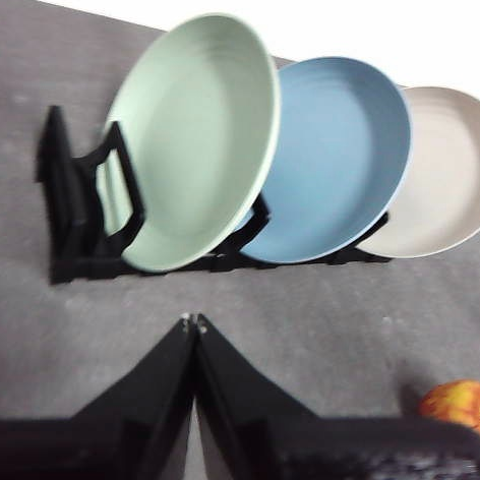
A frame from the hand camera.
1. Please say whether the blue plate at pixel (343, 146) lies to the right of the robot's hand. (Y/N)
Y
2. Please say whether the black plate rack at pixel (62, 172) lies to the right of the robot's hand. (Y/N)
N
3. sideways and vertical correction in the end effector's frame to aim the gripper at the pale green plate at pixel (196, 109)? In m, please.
The in-plane displacement from the gripper axis to the pale green plate at pixel (196, 109) amounts to 0.002 meters right and 0.037 meters up.
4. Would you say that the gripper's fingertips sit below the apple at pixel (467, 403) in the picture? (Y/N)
N.
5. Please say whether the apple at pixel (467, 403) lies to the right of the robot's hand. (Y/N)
Y
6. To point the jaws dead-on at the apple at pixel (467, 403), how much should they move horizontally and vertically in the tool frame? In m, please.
The in-plane displacement from the gripper axis to the apple at pixel (467, 403) amounts to 0.229 meters right and 0.195 meters down.
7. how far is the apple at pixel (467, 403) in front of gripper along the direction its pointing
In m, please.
0.201 meters.
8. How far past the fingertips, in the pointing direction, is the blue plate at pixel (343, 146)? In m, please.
The blue plate at pixel (343, 146) is 0.309 meters ahead.
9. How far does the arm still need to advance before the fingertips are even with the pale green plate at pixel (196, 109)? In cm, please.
About 27.8 centimeters along the axis.
